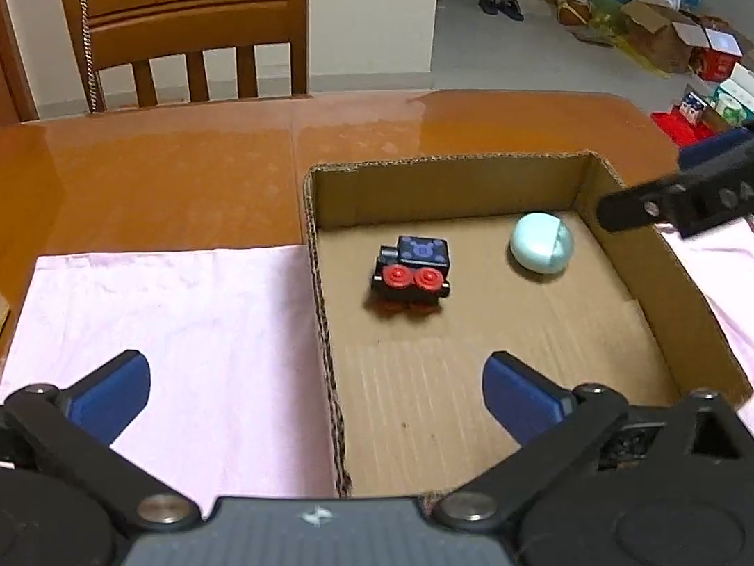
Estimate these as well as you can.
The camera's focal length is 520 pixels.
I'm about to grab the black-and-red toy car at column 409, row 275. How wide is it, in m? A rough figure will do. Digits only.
0.05

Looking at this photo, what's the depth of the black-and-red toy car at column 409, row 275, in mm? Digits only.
337

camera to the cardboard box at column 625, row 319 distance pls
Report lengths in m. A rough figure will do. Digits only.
0.34

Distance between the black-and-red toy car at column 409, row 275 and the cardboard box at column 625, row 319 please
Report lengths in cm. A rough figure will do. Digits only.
18

